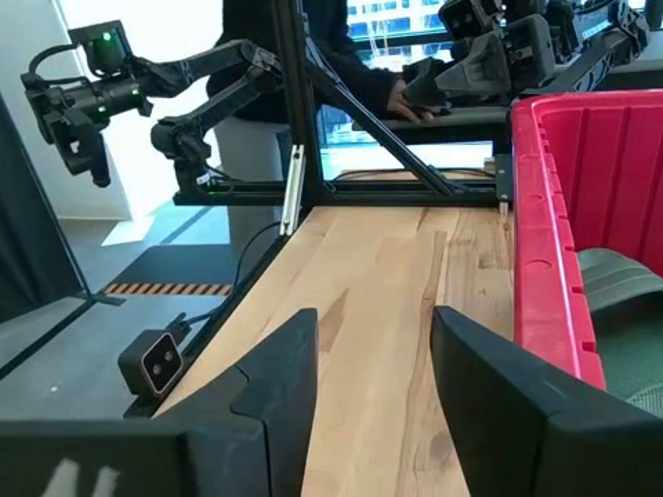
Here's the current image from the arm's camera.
Is it the case that point <656, 333> is closer to the camera than point <65, 349>?
1. No
2. Yes
=> 2
For this image, determine the depth of point <471, 402>.
1. 13.9 centimetres
2. 8.1 centimetres
=> 2
Range to point <589, 343>?
1. 14.5 centimetres
2. 7.7 centimetres
=> 1
Give me the range from the camera to point <283, 276>.
1. 167.3 centimetres
2. 96.8 centimetres
3. 56.0 centimetres
=> 3
Looking at this photo, is point <533, 450> farther from the camera than point <344, 387>?
1. No
2. Yes
=> 1
